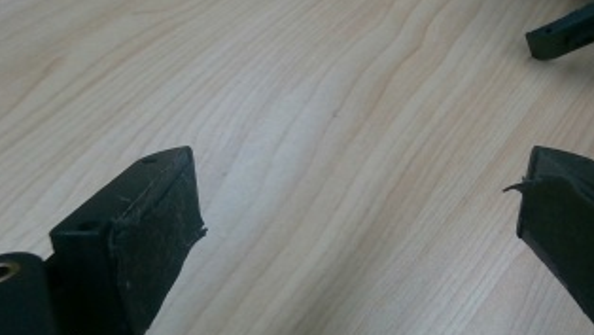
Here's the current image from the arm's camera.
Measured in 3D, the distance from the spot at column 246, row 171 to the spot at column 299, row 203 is 2.8 cm.
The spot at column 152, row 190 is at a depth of 8.2 cm.
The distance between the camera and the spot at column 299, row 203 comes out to 18.2 cm.
